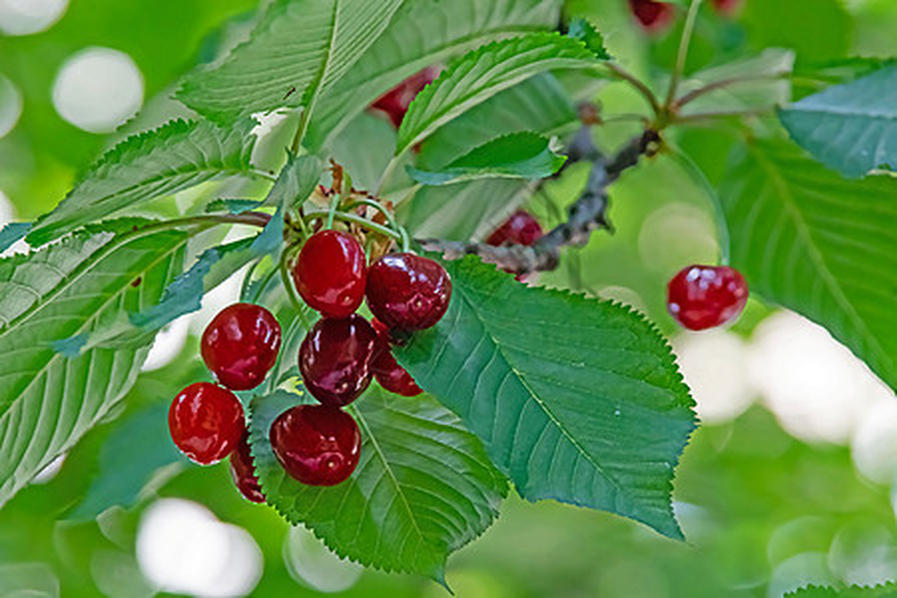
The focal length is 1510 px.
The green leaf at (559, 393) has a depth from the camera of 38cm.
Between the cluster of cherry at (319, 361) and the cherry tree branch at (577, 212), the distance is 17cm.
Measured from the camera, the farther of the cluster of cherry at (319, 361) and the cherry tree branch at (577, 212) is the cherry tree branch.
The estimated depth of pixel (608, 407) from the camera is 38cm.
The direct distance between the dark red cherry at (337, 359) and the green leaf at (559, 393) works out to 6cm.
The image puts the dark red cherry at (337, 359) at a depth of 38cm.
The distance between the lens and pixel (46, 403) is 41cm.
